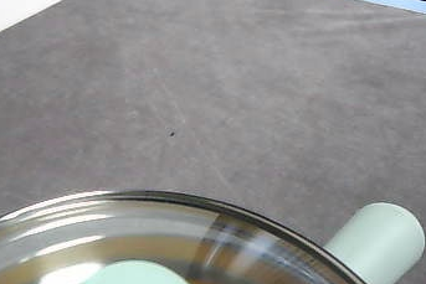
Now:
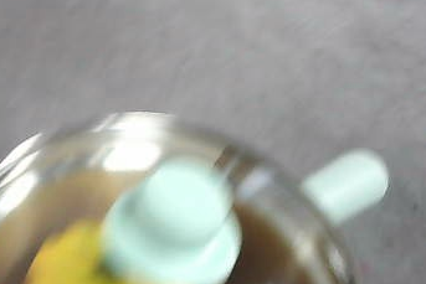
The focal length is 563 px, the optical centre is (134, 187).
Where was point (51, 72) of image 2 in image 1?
[27, 176]
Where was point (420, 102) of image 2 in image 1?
out of view
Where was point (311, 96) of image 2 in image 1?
[315, 146]
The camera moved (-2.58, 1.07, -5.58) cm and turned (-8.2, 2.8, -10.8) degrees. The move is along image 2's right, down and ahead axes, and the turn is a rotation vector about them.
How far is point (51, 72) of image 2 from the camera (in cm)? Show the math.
In image 1: (27, 176)
Lens distortion: small
Without the rotation = (27, 176) rotated by (8.2, -2.8, 10.8) degrees = (8, 71)
Disparity in x = 8 - 51 = -43 px
Pixels from centre = 8 - 134 = -126 px
Depth = (focal length * move right - pixels from centre * move ahead) / disparity = (563 * (-2.58) - (-126) * (-5.58)) / (-43) = (-1452.54 - 703.08) / (-43) = -2155.62 / (-43) = 50.1 cm
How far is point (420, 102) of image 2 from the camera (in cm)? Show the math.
In image 1: out of view, so can't triangulate
Depth by eye ~ 55.0 cm
